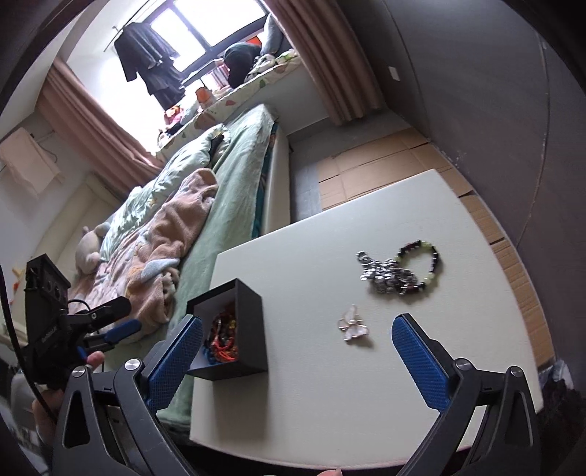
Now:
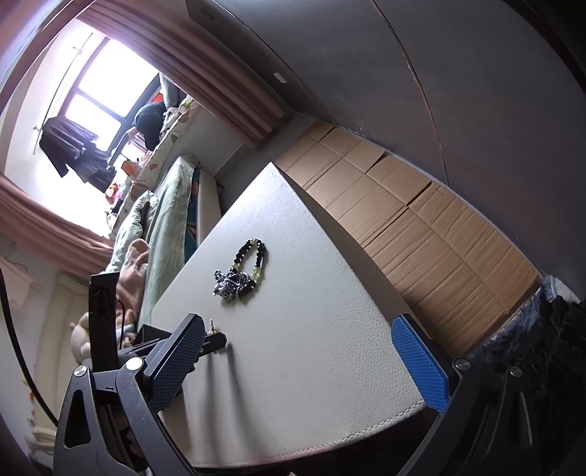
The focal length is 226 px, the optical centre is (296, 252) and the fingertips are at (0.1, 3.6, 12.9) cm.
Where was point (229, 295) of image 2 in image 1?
[388, 288]
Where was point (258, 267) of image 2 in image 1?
[433, 274]
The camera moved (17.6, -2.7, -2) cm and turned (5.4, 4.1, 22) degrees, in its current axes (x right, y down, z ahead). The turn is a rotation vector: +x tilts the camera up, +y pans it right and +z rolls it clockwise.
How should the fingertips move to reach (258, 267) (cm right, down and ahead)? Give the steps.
Same point in image 1: (433, 274)
Lens distortion: too large to triangulate
Estimated depth: about 24.1 cm
Right of the camera = (x - centre x) * depth / focal length = (258 - 296) * 24.1 / 226 = -4.1 cm
Down from the camera = (y - centre y) * depth / focal length = (267 - 252) * 24.1 / 226 = 1.6 cm
From the fingertips = (right, down, depth) - fingertips = (-4.1, 1.6, 24.1) - (0.1, 3.6, 12.9) = (-4.2, -2.0, 11.2) cm
Between the fingers? no
